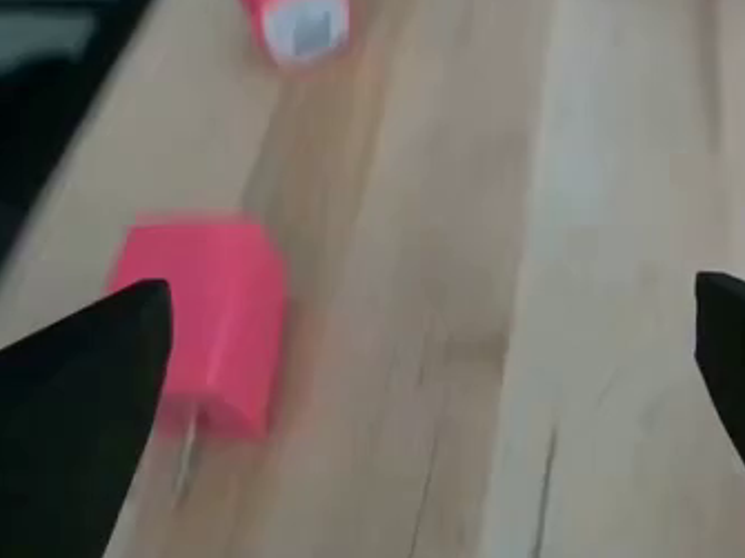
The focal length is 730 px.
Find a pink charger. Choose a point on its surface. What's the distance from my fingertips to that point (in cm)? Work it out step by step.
Where the fingertips would meet: pixel (451, 315), depth ≈ 10.9 cm
Pink charger: pixel (210, 254), depth ≈ 16.0 cm
Forward = object depth - fingertip depth = 16.0 - 10.9 = 5.1 cm
Right of the fingertips ≈ -4.8 cm
Down from the fingertips ≈ -0.5 cm
Distance = sqrt(forward^2 + right^2 + down^2) = sqrt(5.1^2 + (-4.8)^2 + (-0.5)^2) = 7.0 cm
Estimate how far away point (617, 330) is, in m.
0.160
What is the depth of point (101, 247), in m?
0.200
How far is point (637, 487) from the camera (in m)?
0.142
